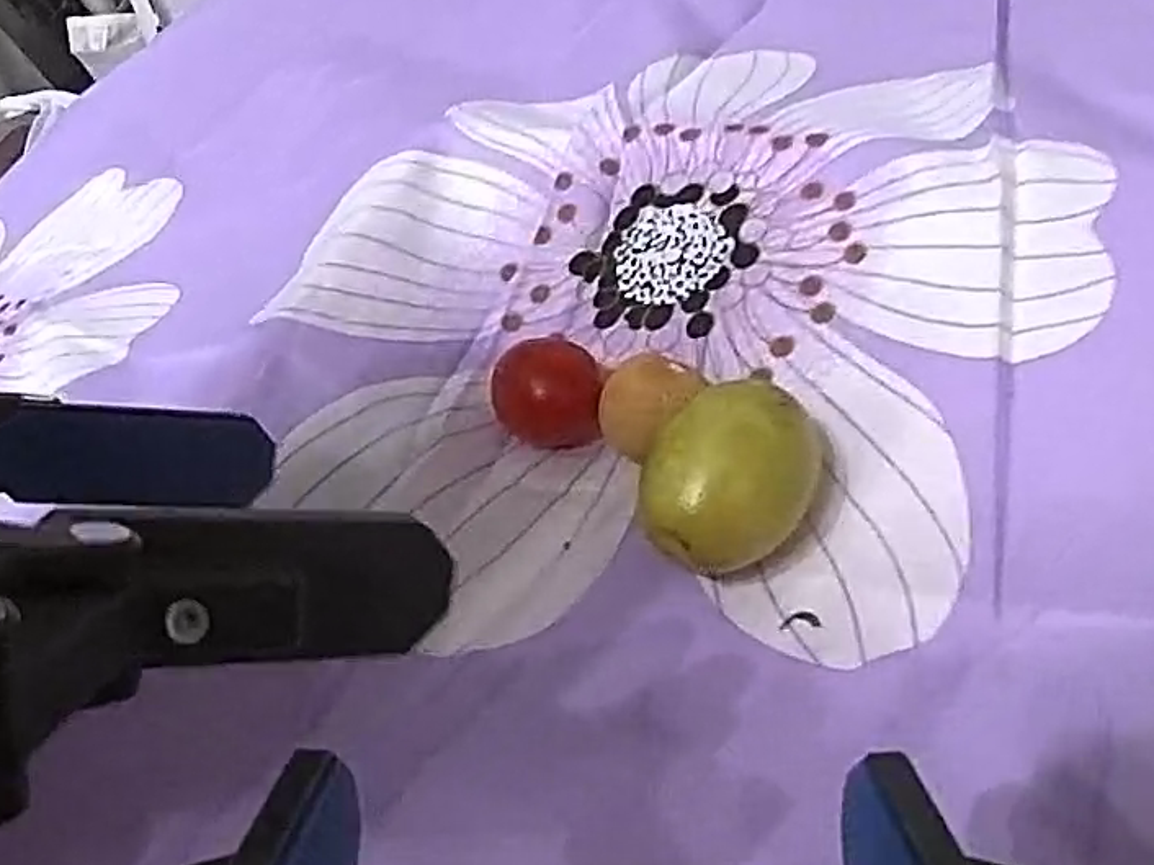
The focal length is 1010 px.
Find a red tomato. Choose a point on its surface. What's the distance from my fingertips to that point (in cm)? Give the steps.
Where the fingertips would meet: pixel (620, 796), depth ≈ 12.9 cm
Red tomato: pixel (546, 383), depth ≈ 24.0 cm
Ahead = object depth − fingertip depth = 24.0 − 12.9 = 11.1 cm
Right of the fingertips ≈ -1.7 cm
Down from the fingertips ≈ -6.9 cm
Distance = √(ahead² + right² + down²) = √(11.1² + (-1.7)² + (-6.9)²) = 13.2 cm
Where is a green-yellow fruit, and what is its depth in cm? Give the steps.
Pixel: (738, 463)
Opposite edges: (654, 542), (806, 416)
Apparent size = √((806 − 654)² + (542 − 416)²) = 197 px
True size ≈ 4.1 cm
Depth = focal length × true size ÷ apparent size = 1010 × 4.1 ÷ 197 = 21.0 cm
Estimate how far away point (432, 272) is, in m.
0.281
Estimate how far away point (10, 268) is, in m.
0.375
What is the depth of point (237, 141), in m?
0.389
